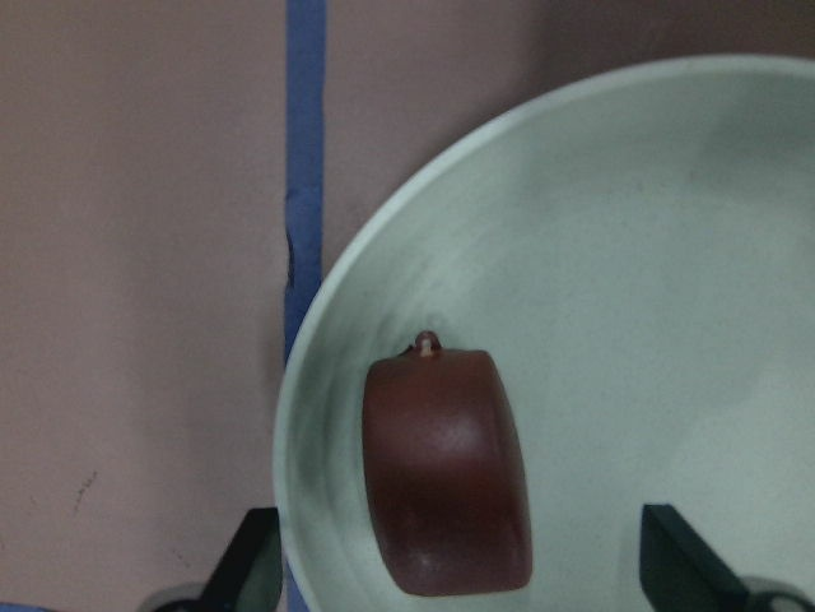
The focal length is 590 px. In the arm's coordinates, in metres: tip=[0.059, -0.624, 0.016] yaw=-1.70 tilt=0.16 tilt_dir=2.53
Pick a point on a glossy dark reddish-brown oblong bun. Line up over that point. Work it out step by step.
Glossy dark reddish-brown oblong bun: at (446, 483)
Where the gripper would land: (456, 519)
Error right in the picture ≈ -0.002 m
Error up in the picture ≈ 0.026 m
Picture right, in the arm's axes = (cos(yaw), sin(yaw)) = (cos(-1.70), sin(-1.70)) = (-0.129, -0.992)
Picture up, in the arm's axes = (-sin(yaw), cos(yaw)) = (0.992, -0.129)
Move = error right × picture right + error up × picture up = -0.002 × (-0.129, -0.992) + 0.026 × (0.992, -0.129) = (0.026, -0.001) m
Target = tip + move = (0.059, -0.624) + (0.026, -0.001) = (0.085, -0.625) m
Distance to move = √(0.026² + (-0.001)²) = 0.026 m
Lined up already (within 0.02 m)? 0.026 ≥ 0.02, so no
